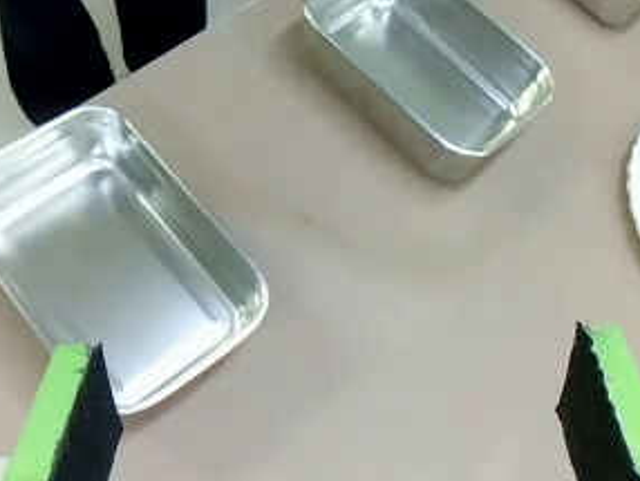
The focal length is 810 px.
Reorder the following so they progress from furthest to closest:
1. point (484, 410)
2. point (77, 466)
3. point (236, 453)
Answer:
point (484, 410) → point (236, 453) → point (77, 466)

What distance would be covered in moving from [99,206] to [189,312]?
3.69 inches

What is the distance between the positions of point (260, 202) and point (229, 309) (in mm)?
87

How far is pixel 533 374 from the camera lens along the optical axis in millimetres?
551

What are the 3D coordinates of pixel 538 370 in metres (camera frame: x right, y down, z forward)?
(0.153, 0.093, 0.554)

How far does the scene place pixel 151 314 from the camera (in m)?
0.51

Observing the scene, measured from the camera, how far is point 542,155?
63.5 centimetres

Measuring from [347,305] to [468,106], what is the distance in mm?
199

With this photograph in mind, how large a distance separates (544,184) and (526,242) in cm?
5.8

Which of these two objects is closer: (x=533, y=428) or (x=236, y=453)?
(x=236, y=453)

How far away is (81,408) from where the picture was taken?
12.8 centimetres

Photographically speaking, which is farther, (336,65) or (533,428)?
(336,65)

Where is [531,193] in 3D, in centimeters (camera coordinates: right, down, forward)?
(16.4, -3.4, 61.5)

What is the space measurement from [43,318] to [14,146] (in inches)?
4.29

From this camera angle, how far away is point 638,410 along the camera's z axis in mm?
118

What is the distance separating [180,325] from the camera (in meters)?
0.51

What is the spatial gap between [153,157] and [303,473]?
21.6 cm

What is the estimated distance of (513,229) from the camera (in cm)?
59.9

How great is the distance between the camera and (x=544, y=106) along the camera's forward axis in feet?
2.16

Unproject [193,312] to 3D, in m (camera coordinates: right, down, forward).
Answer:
(-0.080, 0.046, 0.512)

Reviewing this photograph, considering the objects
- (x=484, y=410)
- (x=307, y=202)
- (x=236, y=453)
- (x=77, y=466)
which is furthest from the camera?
(x=307, y=202)

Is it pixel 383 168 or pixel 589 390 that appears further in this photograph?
pixel 383 168

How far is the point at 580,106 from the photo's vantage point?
66.8cm
